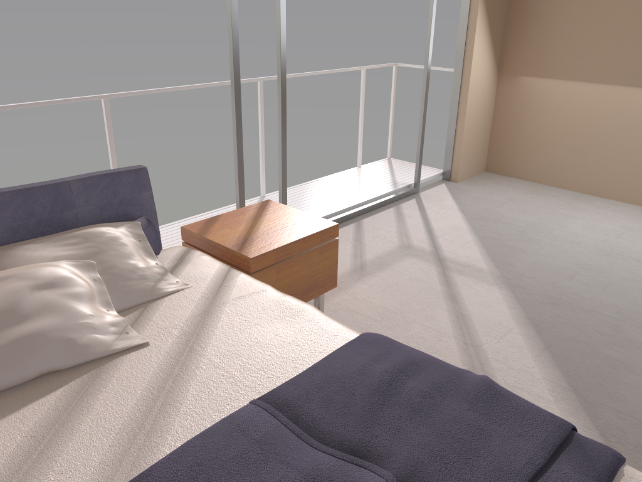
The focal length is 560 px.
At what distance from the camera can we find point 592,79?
5032 millimetres

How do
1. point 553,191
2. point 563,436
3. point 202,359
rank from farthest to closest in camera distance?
point 553,191, point 202,359, point 563,436

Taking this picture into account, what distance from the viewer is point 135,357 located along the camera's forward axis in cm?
184

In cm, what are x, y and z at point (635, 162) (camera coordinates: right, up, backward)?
(282, 71, -498)

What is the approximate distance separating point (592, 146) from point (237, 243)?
3941 millimetres

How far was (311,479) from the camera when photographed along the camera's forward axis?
1.34 metres

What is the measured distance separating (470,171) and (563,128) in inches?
37.4

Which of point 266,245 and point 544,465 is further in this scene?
point 266,245

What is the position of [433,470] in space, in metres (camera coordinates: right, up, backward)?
(0.28, -0.57, -1.38)

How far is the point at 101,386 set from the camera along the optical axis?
5.58 ft

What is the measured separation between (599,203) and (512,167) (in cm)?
97

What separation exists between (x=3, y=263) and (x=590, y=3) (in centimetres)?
502

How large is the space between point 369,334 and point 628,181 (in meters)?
4.13

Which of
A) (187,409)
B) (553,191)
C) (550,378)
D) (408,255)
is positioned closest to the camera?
(187,409)

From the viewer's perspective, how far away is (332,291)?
11.4 ft

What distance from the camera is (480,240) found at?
426 centimetres

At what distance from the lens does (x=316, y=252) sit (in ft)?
9.59

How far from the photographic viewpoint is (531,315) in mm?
3249

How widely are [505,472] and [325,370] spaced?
2.02ft

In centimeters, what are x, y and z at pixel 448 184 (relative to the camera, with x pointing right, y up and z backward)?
(127, 56, -555)

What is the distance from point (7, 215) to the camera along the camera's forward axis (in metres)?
2.19

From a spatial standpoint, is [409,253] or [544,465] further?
[409,253]

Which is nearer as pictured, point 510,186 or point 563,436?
point 563,436
